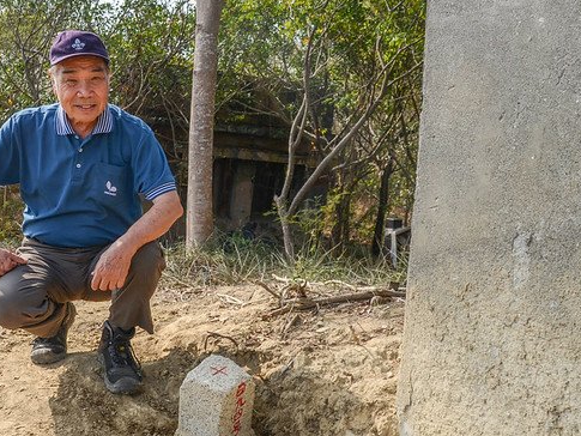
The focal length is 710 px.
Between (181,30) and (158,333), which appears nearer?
(158,333)

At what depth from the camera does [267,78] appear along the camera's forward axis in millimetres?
8497

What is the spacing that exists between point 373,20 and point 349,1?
336 millimetres

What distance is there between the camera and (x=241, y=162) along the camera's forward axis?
908cm

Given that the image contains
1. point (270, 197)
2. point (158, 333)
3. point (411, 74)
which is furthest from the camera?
point (270, 197)

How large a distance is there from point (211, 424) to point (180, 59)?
5.94 metres

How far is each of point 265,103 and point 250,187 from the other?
3.58ft

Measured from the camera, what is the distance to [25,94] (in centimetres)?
701

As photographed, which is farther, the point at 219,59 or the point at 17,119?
the point at 219,59

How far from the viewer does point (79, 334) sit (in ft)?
11.5

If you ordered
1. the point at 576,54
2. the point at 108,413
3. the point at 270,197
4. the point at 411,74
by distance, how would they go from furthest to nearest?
the point at 270,197
the point at 411,74
the point at 108,413
the point at 576,54

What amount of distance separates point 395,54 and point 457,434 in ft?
15.7

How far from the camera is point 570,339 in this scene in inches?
73.8

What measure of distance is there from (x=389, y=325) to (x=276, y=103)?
595 centimetres

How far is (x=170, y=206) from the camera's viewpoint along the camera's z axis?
2.84m

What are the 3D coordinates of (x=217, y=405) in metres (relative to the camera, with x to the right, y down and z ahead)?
(-0.26, 0.67, 2.52)

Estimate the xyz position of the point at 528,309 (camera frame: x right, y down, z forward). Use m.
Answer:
(0.63, 0.24, 1.96)

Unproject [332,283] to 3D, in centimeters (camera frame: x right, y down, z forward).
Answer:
(22, 35, 384)

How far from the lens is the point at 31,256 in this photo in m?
3.09

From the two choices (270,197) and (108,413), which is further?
(270,197)

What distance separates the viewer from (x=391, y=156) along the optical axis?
8113mm

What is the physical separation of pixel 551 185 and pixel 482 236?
247mm

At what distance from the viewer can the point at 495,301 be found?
2.03 m
